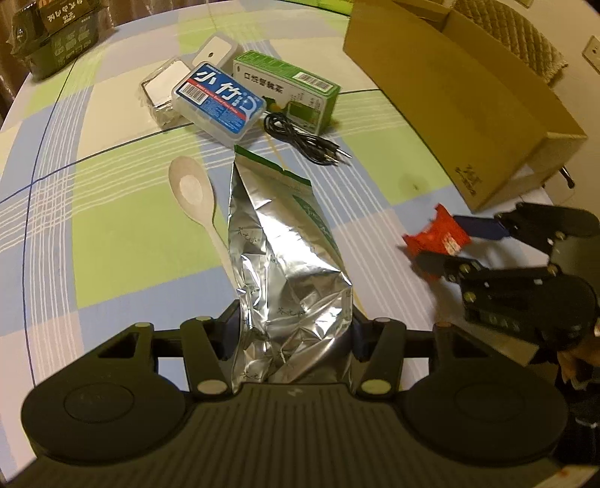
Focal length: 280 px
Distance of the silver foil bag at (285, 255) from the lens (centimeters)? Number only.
13.6
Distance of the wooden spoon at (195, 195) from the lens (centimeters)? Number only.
23.1
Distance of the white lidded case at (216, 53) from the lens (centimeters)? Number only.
27.4
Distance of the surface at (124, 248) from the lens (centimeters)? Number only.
20.3
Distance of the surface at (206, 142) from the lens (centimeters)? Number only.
26.3
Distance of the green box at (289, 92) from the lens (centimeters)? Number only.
25.1
